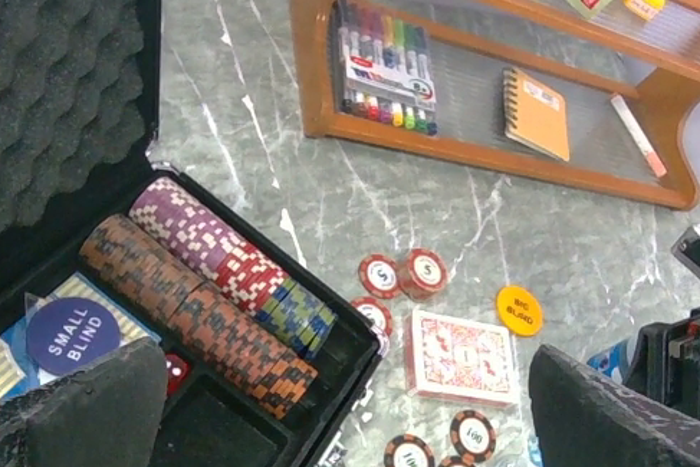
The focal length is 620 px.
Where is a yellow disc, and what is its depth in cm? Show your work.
Location: (518, 308)
Edge pixels: (500, 291), (538, 330)
Apparent size = sqrt((538 - 500)^2 + (330 - 291)^2) = 54 px
Real size: about 4.9 cm
Depth = focal length * real size / apparent size = 620 * 4.9 / 54 = 56.3 cm
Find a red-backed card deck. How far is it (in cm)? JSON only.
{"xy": [459, 348], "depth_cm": 48.6}
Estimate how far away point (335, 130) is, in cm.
53.6
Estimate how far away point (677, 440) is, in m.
0.086
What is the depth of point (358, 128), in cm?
54.4
